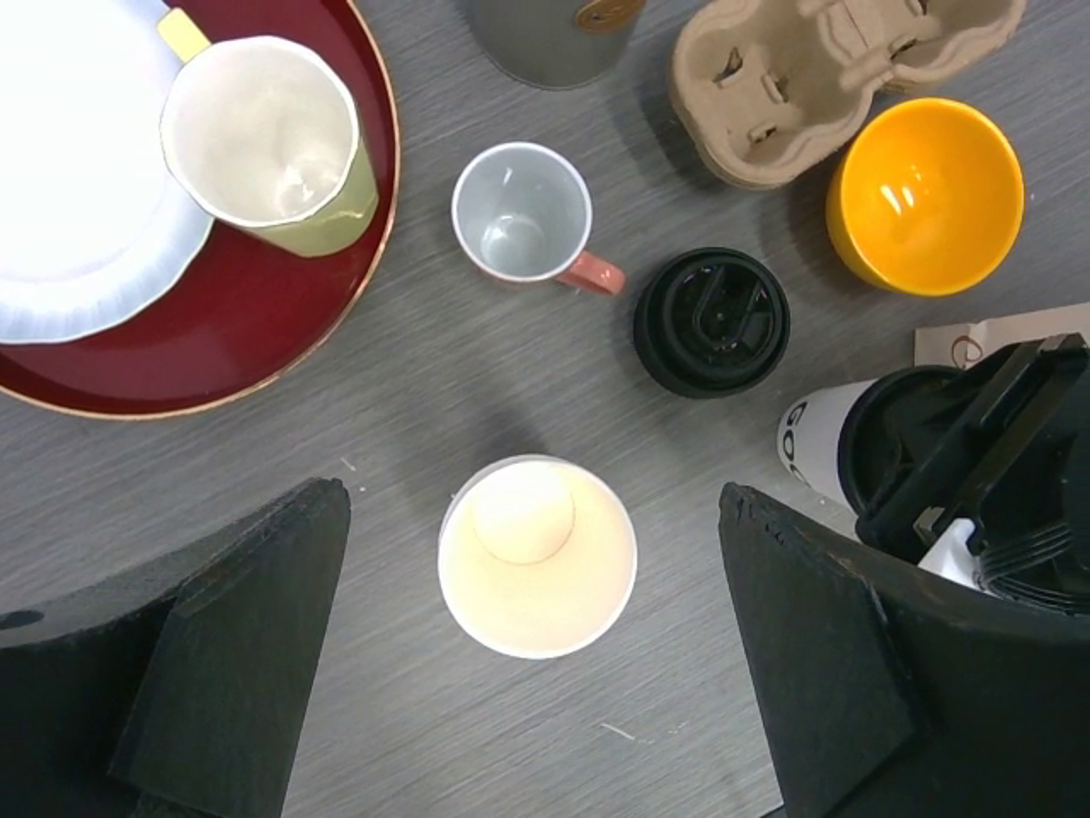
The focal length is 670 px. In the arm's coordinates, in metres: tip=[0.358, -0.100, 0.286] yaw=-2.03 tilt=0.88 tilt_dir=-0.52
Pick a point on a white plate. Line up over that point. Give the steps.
White plate: at (99, 229)
Going straight down, the gripper lands at: (510, 455)
Error right in the picture: about -0.227 m
Error up in the picture: about 0.123 m
Picture right, in the arm's axes = (cos(yaw), sin(yaw)) = (cos(-2.03), sin(-2.03)) = (-0.443, -0.896)
Picture up, in the arm's axes = (-sin(yaw), cos(yaw)) = (0.896, -0.443)
Move = error right * picture right + error up * picture up = -0.227 * (-0.443, -0.896) + 0.123 * (0.896, -0.443) = (0.211, 0.149) m
Goal = tip + move = (0.358, -0.100) + (0.211, 0.149) = (0.569, 0.049) m
Distance to move = sqrt(0.211^2 + 0.149^2) = 0.258 m
Lined up already (within 0.02 m)? 0.258 >= 0.02, so no
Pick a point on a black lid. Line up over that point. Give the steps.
Black lid: at (712, 319)
Going straight down, the gripper lands at: (510, 455)
Error right in the picture: about 0.120 m
Error up in the picture: about 0.073 m
Picture right, in the arm's axes = (cos(yaw), sin(yaw)) = (cos(-2.03), sin(-2.03)) = (-0.443, -0.896)
Picture up, in the arm's axes = (-sin(yaw), cos(yaw)) = (0.896, -0.443)
Move = error right * picture right + error up * picture up = 0.120 * (-0.443, -0.896) + 0.073 * (0.896, -0.443) = (0.012, -0.140) m
Goal = tip + move = (0.358, -0.100) + (0.012, -0.140) = (0.370, -0.240) m
Distance to move = sqrt(0.012^2 + (-0.140)^2) = 0.141 m
Lined up already (within 0.02 m)? 0.141 >= 0.02, so no
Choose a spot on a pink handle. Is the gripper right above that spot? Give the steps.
Pink handle: at (591, 273)
Going straight down, the gripper lands at: (510, 455)
Error right in the picture: about 0.045 m
Error up in the picture: about 0.092 m
Picture right, in the arm's axes = (cos(yaw), sin(yaw)) = (cos(-2.03), sin(-2.03)) = (-0.443, -0.896)
Picture up, in the arm's axes = (-sin(yaw), cos(yaw)) = (0.896, -0.443)
Move = error right * picture right + error up * picture up = 0.045 * (-0.443, -0.896) + 0.092 * (0.896, -0.443) = (0.062, -0.081) m
Goal = tip + move = (0.358, -0.100) + (0.062, -0.081) = (0.420, -0.181) m
Distance to move = sqrt(0.062^2 + (-0.081)^2) = 0.102 m
Lined up (within 0.02 m)? 0.102 >= 0.02, so no
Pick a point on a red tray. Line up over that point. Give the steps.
Red tray: at (251, 307)
Going straight down, the gripper lands at: (510, 455)
Error right in the picture: about -0.150 m
Error up in the picture: about 0.083 m
Picture right, in the arm's axes = (cos(yaw), sin(yaw)) = (cos(-2.03), sin(-2.03)) = (-0.443, -0.896)
Picture up, in the arm's axes = (-sin(yaw), cos(yaw)) = (0.896, -0.443)
Move = error right * picture right + error up * picture up = -0.150 * (-0.443, -0.896) + 0.083 * (0.896, -0.443) = (0.141, 0.098) m
Goal = tip + move = (0.358, -0.100) + (0.141, 0.098) = (0.499, -0.002) m
Distance to move = sqrt(0.141^2 + 0.098^2) = 0.172 m
Lined up already (within 0.02 m)? 0.172 >= 0.02, so no
